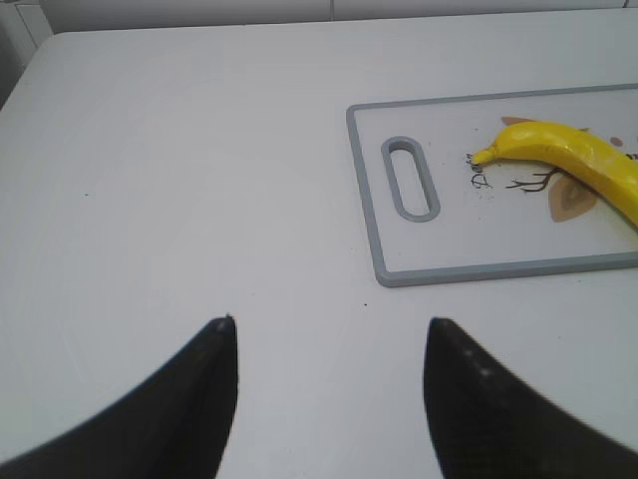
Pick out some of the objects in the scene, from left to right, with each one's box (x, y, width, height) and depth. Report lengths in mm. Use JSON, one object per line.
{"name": "white cutting board", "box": [348, 89, 290, 186], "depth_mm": 420}
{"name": "yellow banana", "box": [473, 122, 165, 105], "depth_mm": 429}

